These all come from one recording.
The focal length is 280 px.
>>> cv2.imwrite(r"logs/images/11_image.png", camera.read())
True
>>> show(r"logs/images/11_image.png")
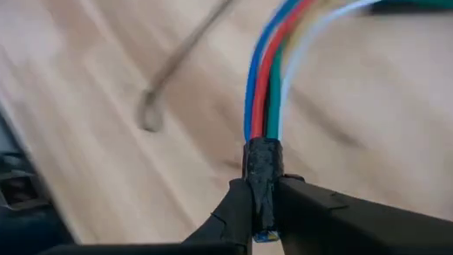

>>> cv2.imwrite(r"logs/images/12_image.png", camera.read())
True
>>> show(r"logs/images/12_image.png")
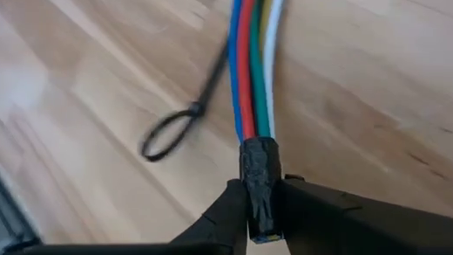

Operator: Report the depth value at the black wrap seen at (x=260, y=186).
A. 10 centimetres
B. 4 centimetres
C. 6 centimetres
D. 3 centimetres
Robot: A.
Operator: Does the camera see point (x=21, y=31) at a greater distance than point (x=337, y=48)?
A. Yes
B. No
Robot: A.
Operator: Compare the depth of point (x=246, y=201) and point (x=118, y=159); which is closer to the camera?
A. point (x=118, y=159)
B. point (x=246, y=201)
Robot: B.
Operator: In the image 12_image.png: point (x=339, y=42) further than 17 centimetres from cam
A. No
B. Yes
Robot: A.
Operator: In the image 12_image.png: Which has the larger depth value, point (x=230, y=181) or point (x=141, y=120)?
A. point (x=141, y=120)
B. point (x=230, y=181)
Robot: A.
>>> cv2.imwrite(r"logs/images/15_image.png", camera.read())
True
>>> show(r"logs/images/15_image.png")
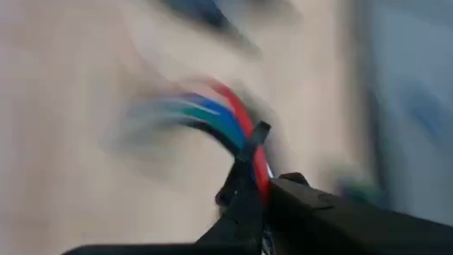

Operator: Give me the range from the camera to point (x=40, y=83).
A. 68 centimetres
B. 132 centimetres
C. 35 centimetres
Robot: C.
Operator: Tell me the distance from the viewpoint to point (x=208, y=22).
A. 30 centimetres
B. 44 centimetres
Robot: B.
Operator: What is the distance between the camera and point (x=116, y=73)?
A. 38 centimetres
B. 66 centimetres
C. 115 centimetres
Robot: A.
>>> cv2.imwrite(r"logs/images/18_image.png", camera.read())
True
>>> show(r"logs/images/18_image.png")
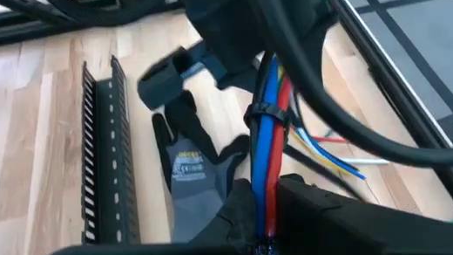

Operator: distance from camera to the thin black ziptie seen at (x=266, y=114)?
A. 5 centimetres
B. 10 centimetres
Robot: B.
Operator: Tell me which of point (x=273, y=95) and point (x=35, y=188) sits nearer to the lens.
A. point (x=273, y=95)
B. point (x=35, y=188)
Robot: A.
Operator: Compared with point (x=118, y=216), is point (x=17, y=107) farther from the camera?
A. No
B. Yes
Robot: B.
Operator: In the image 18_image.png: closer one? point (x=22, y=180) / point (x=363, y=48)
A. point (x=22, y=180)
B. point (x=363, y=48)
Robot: A.
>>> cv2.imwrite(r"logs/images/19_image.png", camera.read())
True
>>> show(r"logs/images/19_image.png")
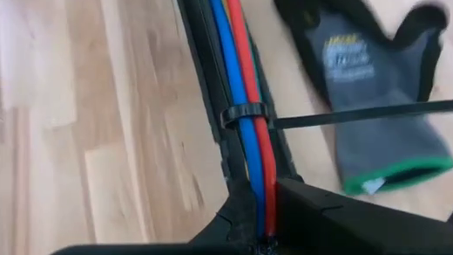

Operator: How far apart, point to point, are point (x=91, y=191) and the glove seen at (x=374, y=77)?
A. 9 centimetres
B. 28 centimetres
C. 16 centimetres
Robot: B.
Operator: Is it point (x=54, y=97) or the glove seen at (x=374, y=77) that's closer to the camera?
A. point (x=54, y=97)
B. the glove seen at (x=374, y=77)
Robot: B.
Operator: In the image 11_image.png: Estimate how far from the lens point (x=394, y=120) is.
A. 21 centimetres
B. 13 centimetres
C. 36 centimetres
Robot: A.
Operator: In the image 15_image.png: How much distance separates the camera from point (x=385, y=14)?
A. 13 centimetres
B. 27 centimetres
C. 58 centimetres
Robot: C.
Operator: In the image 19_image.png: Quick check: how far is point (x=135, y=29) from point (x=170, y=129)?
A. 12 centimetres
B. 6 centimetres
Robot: A.
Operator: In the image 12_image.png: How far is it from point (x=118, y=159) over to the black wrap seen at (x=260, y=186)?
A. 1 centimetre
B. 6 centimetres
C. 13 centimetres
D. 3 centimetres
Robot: C.
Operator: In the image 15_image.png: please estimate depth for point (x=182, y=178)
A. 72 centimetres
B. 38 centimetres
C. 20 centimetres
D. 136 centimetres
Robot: B.
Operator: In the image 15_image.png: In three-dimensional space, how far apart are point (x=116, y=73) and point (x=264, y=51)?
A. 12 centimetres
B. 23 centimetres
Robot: B.
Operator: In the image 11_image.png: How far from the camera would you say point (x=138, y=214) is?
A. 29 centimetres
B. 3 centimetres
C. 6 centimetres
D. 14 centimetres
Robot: A.
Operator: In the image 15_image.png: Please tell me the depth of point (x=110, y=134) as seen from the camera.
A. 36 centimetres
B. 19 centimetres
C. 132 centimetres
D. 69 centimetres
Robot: A.
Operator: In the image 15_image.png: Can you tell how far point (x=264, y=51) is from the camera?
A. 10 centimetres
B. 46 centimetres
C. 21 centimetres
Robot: B.
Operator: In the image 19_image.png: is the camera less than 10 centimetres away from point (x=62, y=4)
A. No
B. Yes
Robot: A.
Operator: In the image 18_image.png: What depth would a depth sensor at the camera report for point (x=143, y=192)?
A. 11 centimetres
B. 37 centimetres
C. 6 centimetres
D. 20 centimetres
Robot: B.
